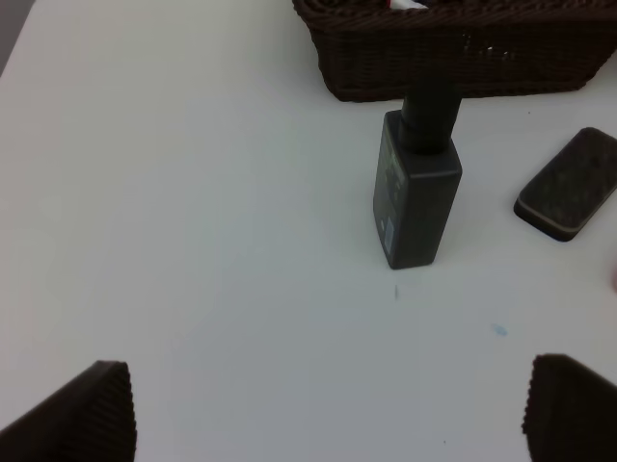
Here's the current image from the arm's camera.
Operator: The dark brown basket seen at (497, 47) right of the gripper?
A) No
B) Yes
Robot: B)
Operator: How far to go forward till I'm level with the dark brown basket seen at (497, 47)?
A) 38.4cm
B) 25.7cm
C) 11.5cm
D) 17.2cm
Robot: A)
